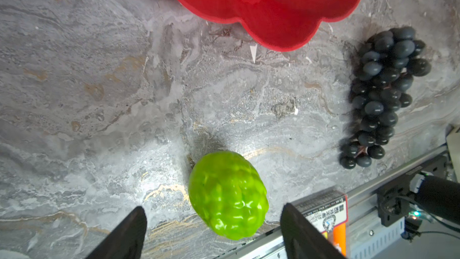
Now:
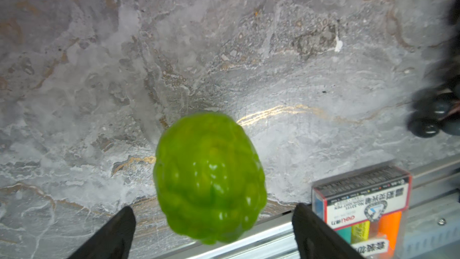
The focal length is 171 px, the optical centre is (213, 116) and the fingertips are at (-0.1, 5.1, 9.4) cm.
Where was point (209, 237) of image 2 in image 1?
[237, 236]
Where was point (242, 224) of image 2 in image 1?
[257, 223]
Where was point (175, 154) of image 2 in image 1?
[215, 176]
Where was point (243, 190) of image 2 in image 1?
[258, 200]
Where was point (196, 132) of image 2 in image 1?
[227, 162]
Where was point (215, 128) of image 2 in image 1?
[237, 159]
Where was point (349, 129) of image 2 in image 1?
[306, 164]
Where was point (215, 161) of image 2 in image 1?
[243, 180]
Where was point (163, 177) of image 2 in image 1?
[203, 194]
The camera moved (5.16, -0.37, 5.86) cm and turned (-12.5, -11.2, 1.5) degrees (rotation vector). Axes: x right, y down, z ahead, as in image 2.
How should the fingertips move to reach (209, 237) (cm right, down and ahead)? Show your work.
Same point in image 1: (237, 236)
Lens distortion: small
Without the rotation = (237, 236) rotated by (12.5, 11.2, -1.5) degrees = (270, 190)
Disparity in x = 270 - 209 = 61 px
Pixels from centre = 270 - 213 = 57 px
Depth = (focal length * move right - pixels from centre * move ahead) / disparity = (171 * 5.16 - 57 * 5.86) / 61 = (882.36 - 334.02) / 61 = 548.34 / 61 = 9.0 cm
Right of the camera ≈ -0.2 cm
Down from the camera ≈ 5.9 cm
Offset = (right, down, depth) - fingertips = (-0.2, 5.9, 9.0) - (-0.1, 5.1, 9.4) = (-0.1, 0.8, -0.4) cm
Would the fingertips close on that exact spot? yes
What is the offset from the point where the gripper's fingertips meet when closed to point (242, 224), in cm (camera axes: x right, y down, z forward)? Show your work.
Same point in image 1: (257, 223)
Lens distortion: small
Without the rotation = (257, 223) rotated by (12.5, 11.2, -1.5) degrees = (291, 180)
Disparity in x = 291 - 242 = 49 px
Pixels from centre = 291 - 213 = 78 px
Depth = (focal length * move right - pixels from centre * move ahead) / disparity = (171 * 5.16 - 78 * 5.86) / 49 = (882.36 - 457.08) / 49 = 425.28 / 49 = 8.7 cm
Right of the camera ≈ 1.5 cm
Down from the camera ≈ 5.1 cm
Offset = (right, down, depth) - fingertips = (1.5, 5.1, 8.7) - (-0.1, 5.1, 9.4) = (1.6, 0.0, -0.7) cm
Would the fingertips close on that exact spot? yes
